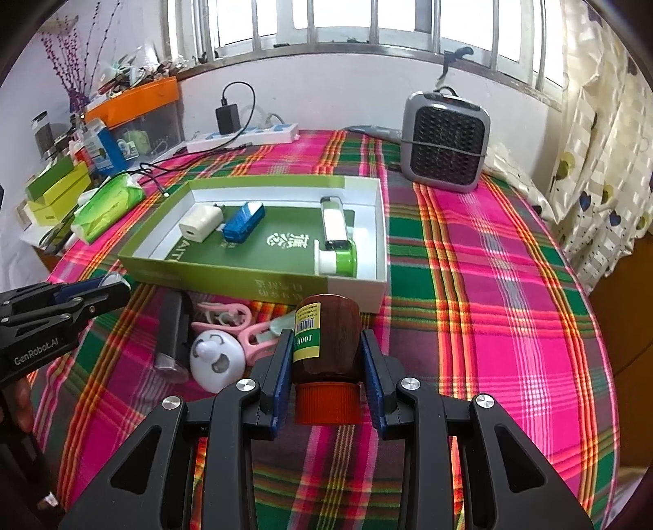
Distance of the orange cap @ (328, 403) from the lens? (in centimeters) Depth: 8.8 cm.
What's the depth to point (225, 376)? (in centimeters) I'd say 13.1 cm.
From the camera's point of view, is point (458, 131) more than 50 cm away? no
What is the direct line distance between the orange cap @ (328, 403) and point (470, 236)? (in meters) It's about 0.238 m.
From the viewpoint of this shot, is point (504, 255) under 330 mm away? yes
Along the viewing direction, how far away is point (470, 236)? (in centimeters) Depth: 24.1 cm.
